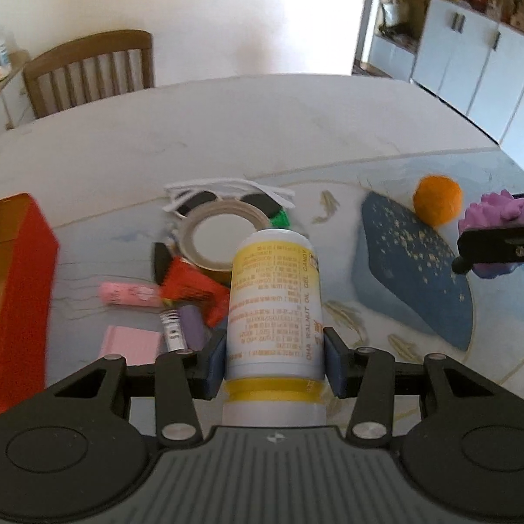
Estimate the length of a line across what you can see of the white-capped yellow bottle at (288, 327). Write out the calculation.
Actual span ≈ 3.9 cm
Edge pixels: (227, 327), (322, 327)
Apparent span = 322 − 227 = 95 px
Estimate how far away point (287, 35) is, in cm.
104.1
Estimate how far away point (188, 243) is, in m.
0.249
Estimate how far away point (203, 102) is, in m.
0.446
